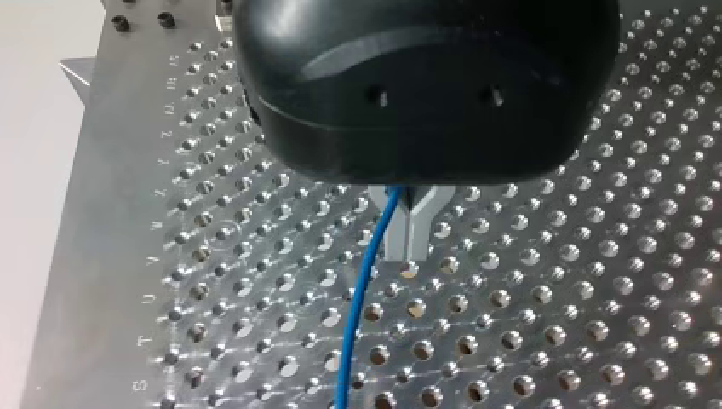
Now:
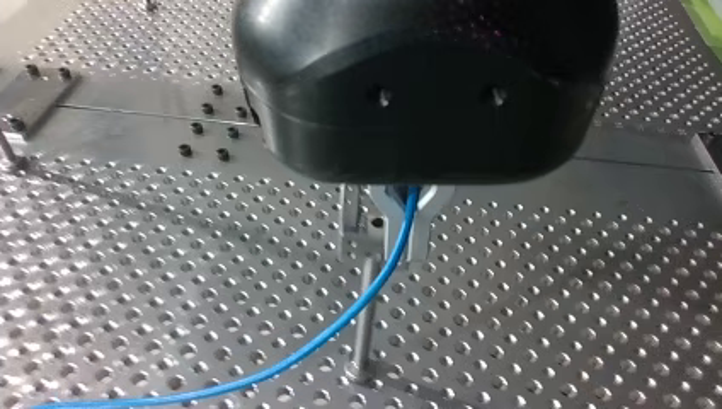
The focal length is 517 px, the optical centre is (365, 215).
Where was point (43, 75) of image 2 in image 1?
out of view
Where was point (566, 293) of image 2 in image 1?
out of view
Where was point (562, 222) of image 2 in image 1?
out of view
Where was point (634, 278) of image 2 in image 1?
out of view
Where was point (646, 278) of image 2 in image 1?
out of view
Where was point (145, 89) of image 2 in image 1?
out of view
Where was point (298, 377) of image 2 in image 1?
out of view
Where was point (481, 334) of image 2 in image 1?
out of view
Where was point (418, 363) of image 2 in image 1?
out of view
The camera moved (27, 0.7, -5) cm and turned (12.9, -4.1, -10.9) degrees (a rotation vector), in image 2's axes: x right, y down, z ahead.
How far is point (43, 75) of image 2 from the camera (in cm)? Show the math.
In image 1: out of view, so can't triangulate
Depth by eye ~ 47.8 cm
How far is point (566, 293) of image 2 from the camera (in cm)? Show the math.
In image 1: out of view, so can't triangulate
Depth by eye ~ 34.9 cm
